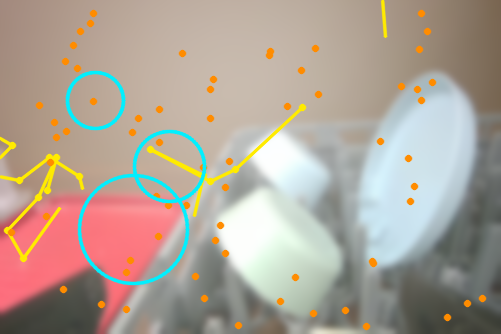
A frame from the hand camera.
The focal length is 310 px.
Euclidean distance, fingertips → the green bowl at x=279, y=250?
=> The green bowl at x=279, y=250 is located 5 inches from the end effector's fingertips.
